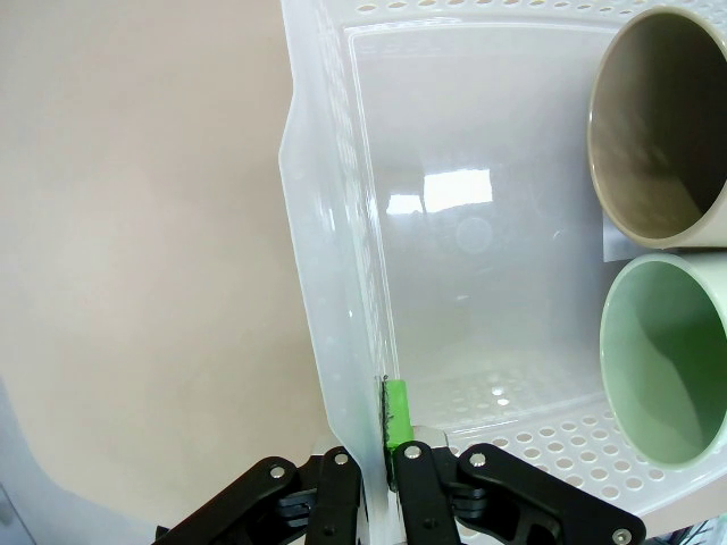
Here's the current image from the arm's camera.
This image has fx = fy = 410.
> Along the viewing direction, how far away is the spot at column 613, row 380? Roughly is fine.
~154mm.
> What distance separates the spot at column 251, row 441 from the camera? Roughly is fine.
~255mm.
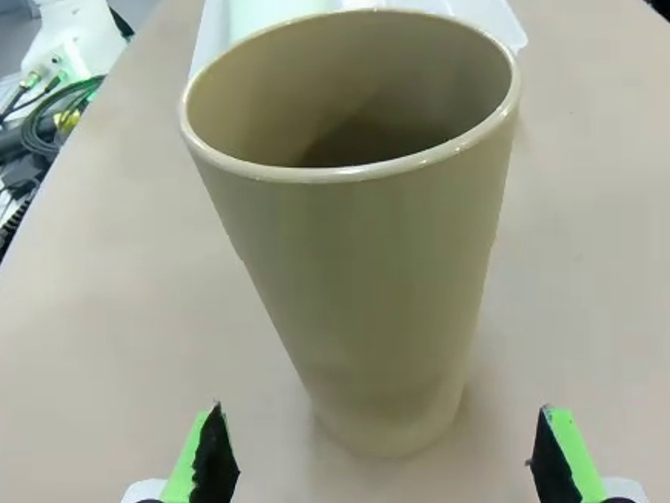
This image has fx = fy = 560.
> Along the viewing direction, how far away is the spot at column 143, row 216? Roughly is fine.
~358mm.
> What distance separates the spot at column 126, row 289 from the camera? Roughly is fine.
~314mm.
